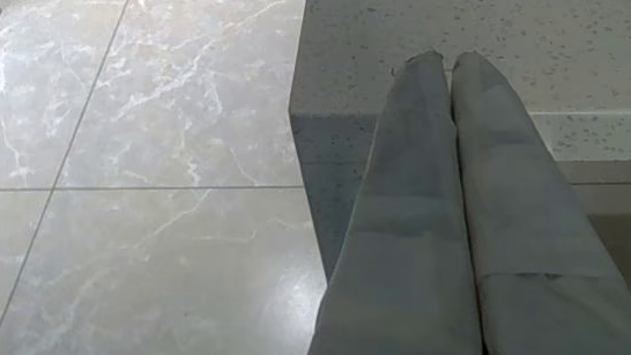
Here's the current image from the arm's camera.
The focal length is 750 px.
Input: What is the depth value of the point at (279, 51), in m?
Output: 1.65 meters
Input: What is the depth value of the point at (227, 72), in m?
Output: 1.63 meters
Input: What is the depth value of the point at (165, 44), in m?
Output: 1.72 meters
